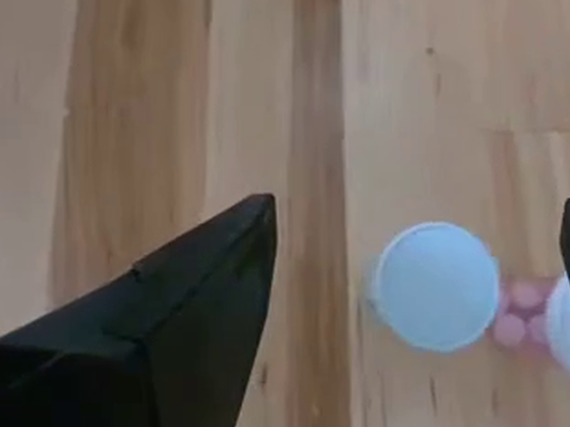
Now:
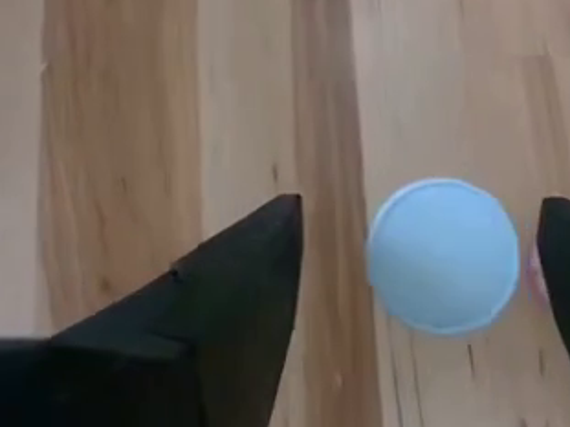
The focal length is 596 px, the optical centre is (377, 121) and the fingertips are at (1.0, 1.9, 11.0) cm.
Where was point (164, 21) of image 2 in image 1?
[178, 79]
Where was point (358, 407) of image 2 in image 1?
out of view
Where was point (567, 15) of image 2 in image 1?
[527, 96]
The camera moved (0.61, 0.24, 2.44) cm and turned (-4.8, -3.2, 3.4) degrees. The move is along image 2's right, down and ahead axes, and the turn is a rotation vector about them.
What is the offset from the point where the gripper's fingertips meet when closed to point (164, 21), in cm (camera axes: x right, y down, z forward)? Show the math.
Same point in image 1: (178, 79)
Lens distortion: small
Corrected for the turn = (178, 79) rotated by (4.8, 3.2, -3.4) degrees = (209, 40)
Parallax in x = 209 − 164 = 45 px
Pixels from centre = 209 − 377 = -168 px
Depth = (focal length × move right − pixels from centre × move ahead) ÷ parallax = (596 × 0.61 − (-168) × 2.44) ÷ 45 = (363.56 − (-409.92)) ÷ 45 = 773.48 ÷ 45 = 17.2 cm
Right of the camera = (x − centre x) × depth ÷ focal length = (164 − 377) × 17.2 ÷ 596 = -6.1 cm
Down from the camera = (y − centre y) × depth ÷ focal length = (21 − 121) × 17.2 ÷ 596 = -2.9 cm
From the fingertips = (right, down, depth) − fingertips = (-6.1, -2.9, 17.2) − (1.0, 1.9, 11.0) = (-7.1, -4.8, 6.2) cm
Between the fingers? no
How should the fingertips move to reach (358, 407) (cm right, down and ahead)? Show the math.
Same point in image 1: out of view, so can't triangulate
Depth by eye ≈ 15.0 cm
Right of the camera = (x − centre x) × depth ÷ focal length = (358 − 377) × 15.0 ÷ 596 = -0.5 cm
Down from the camera = (y − centre y) × depth ÷ focal length = (407 − 121) × 15.0 ÷ 596 = 7.2 cm
From the fingertips = (right, down, depth) − fingertips = (-0.5, 7.2, 15.0) − (1.0, 1.9, 11.0) = (-1.5, 5.3, 4.0) cm
Between the fingers? no
